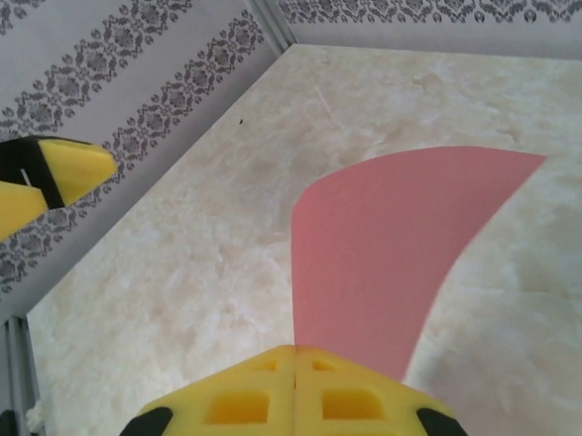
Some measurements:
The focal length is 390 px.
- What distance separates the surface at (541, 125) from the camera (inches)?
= 15.0
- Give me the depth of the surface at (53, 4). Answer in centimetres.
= 56.2
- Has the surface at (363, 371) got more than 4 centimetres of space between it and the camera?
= Yes
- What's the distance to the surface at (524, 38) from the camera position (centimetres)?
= 43.8
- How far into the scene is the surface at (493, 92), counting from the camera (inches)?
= 17.2
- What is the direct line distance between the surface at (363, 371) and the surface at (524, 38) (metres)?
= 0.501
